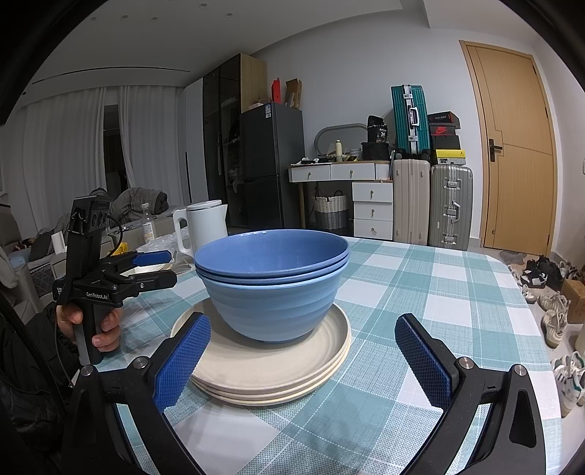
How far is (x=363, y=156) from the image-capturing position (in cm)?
200.5

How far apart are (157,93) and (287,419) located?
4626mm

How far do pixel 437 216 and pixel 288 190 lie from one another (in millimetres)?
1684

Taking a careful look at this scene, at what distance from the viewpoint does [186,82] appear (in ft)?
8.922

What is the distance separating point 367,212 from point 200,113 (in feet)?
10.360

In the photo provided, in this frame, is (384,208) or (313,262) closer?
(313,262)

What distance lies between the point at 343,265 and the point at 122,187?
165.06 inches

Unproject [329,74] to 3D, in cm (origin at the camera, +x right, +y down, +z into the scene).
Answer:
(35.1, -238.8, 227.9)

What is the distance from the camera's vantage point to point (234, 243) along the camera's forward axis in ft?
1.091

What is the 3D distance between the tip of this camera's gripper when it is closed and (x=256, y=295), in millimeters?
73

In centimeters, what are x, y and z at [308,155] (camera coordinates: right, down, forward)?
(6.4, -132.6, 284.6)

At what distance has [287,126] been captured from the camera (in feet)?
8.056

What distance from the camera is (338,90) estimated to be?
7.588 feet

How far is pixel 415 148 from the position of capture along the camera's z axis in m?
1.692

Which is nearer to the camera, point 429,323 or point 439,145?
point 429,323

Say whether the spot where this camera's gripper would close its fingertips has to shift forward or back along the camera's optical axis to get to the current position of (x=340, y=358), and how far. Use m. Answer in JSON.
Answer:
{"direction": "forward", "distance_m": 0.073}

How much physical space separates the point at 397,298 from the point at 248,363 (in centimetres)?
27.3

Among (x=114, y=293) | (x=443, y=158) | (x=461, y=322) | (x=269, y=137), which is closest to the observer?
(x=114, y=293)

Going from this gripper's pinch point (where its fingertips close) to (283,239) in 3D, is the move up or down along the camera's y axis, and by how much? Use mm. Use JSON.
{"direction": "up", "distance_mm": 58}

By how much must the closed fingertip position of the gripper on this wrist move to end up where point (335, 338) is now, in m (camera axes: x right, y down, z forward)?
(0.037, 0.069, 0.127)

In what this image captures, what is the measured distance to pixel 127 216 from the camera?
160.6 cm

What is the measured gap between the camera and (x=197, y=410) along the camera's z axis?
17.2cm

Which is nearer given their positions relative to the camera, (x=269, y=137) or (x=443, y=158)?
(x=443, y=158)

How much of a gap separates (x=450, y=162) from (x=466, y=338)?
198.7 cm

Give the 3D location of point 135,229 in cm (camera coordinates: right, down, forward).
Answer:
(-114.1, -15.5, 119.7)

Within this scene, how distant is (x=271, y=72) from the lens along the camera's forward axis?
105.40 inches

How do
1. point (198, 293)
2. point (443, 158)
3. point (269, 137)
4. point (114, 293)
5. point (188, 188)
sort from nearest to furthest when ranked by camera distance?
point (114, 293) < point (198, 293) < point (443, 158) < point (269, 137) < point (188, 188)
